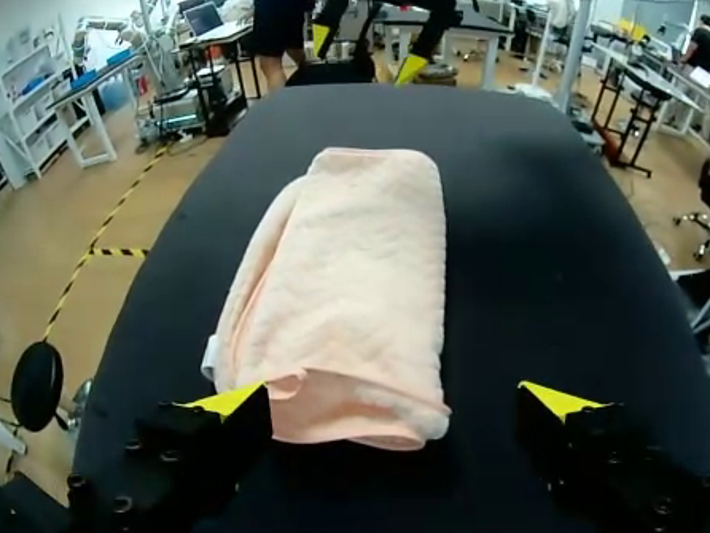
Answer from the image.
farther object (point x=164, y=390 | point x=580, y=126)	Point x=580, y=126.
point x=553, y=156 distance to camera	46.3 centimeters.
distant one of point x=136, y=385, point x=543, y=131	Point x=543, y=131.
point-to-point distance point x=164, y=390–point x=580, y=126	274.9 centimeters.
